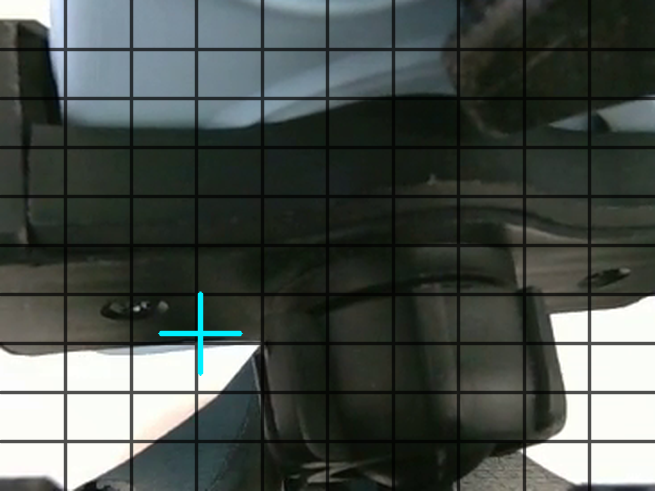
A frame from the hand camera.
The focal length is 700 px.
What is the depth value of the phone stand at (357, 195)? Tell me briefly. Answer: The depth is 6.7 centimetres.
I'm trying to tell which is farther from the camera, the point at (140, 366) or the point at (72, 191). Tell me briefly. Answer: The point at (140, 366) is further.
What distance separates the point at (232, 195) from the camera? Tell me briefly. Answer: The depth is 6.7 centimetres.
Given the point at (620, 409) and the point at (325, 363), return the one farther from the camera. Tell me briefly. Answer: I'd go with the point at (620, 409).
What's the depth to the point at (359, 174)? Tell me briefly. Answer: Its depth is about 6.8 centimetres.
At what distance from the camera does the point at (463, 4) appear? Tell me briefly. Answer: It's about 5.8 centimetres away.
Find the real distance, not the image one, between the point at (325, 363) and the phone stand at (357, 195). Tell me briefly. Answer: I'd say 1.8 centimetres.
